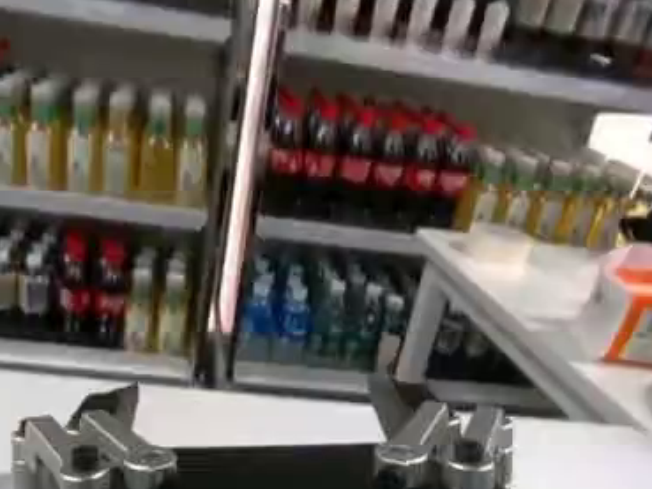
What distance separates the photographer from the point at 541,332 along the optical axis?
2.403 ft

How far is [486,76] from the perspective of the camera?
1.215 meters

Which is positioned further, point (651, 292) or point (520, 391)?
point (520, 391)

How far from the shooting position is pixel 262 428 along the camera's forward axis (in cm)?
41.7

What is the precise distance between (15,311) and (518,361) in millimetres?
959

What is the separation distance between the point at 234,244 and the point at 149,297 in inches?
10.06

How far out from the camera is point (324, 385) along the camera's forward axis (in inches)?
49.70

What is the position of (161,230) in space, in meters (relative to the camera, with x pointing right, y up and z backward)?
(-0.388, 0.033, -1.339)

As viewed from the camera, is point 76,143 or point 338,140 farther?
point 338,140

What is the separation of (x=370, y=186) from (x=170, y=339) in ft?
1.732

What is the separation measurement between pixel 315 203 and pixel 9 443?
37.02 inches

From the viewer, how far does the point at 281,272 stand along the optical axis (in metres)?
1.359

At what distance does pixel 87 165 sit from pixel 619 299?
2.956ft

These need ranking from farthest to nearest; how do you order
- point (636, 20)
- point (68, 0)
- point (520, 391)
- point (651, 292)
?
1. point (520, 391)
2. point (636, 20)
3. point (68, 0)
4. point (651, 292)

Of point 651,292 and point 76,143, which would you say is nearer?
point 651,292

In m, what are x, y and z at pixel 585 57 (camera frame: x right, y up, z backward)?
(0.519, 0.378, -1.285)

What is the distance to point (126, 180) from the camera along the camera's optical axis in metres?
1.107

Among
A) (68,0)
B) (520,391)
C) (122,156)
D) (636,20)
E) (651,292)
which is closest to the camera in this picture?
(651,292)

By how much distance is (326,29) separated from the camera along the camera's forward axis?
1.164 m

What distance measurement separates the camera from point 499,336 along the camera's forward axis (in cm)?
83.7

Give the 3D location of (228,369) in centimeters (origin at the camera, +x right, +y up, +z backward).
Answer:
(-20.1, -25.6, -117.3)

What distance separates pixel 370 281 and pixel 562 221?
42.7 centimetres

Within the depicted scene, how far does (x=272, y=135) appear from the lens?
1.153 meters
